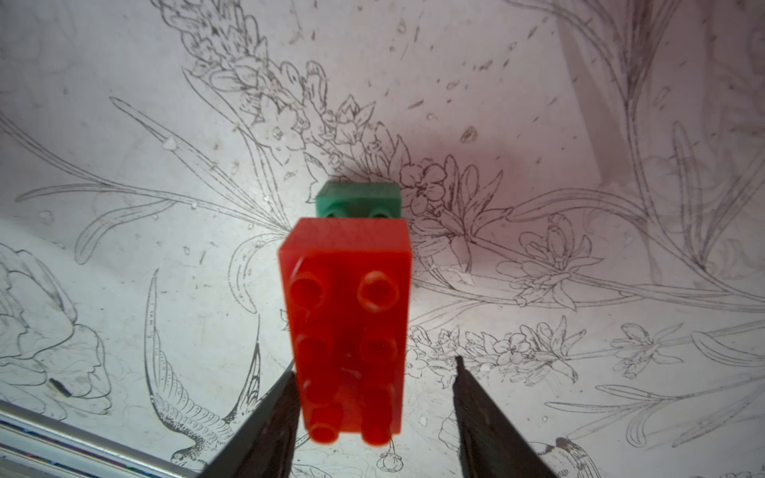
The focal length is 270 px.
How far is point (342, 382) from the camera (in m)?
0.080
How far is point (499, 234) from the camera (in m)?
0.122
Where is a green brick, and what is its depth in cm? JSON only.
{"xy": [344, 200], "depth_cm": 10.0}
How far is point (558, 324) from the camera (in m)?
0.141
